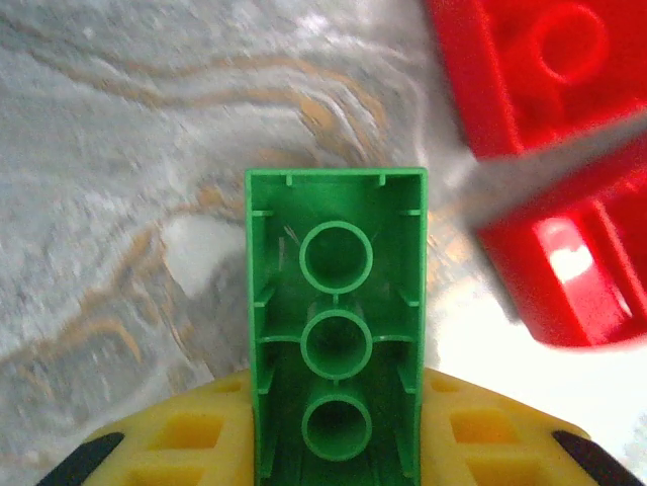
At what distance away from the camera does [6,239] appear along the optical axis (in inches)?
3.63

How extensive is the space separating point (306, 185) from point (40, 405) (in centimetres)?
8.7

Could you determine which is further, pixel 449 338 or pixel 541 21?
pixel 449 338

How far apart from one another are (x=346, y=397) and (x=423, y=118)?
0.063 m

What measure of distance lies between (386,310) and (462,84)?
5.0 cm

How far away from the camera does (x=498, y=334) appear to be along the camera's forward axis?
10.1 centimetres

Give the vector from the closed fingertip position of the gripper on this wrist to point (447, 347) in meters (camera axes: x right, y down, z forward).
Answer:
(0.029, -0.009, 0.008)

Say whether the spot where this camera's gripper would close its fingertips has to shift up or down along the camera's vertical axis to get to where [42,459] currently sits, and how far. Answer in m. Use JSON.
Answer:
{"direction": "down", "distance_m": 0.020}

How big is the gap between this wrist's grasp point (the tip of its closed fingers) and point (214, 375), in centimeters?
3.1

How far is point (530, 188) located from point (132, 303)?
0.100m

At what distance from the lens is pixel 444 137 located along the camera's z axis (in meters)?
0.093

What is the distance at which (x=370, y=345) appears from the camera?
0.235ft

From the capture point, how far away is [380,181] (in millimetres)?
72

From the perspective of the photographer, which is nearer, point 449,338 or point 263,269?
point 263,269

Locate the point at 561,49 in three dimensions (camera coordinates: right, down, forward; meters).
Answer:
(0.042, -0.035, 0.071)

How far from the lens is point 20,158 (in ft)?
0.294

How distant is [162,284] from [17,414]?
0.166 feet

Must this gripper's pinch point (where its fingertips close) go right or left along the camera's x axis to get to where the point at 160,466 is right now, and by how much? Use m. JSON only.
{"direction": "left", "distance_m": 0.026}

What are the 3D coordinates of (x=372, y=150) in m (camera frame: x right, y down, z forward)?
(0.010, -0.022, 0.093)

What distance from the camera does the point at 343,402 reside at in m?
0.083

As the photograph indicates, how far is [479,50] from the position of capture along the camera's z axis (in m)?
0.071

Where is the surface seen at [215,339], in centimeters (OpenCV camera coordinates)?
(-2.8, 2.4, 9.8)

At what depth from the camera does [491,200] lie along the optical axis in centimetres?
9.6

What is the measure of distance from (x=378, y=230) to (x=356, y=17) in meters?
0.048
